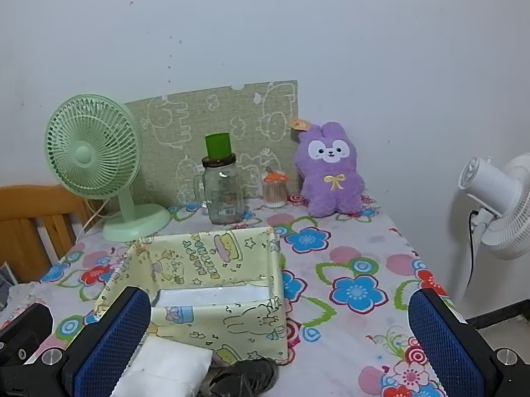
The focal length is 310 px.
1. Viewing this image upside down (turned, not mirrored), which side of the white floor fan near (517, 196) is the purple plush bunny on, right or left?
right
2. Calling sorted(objects, key=lambda o: o.y) on pixel coordinates with y pointing down, which is last, the green fan near (91, 135) or the white floor fan near (517, 196)?
the white floor fan
3. In a mirror-image copy of this picture, where would the white floor fan near (517, 196) be relative to the purple plush bunny: right or left?
left
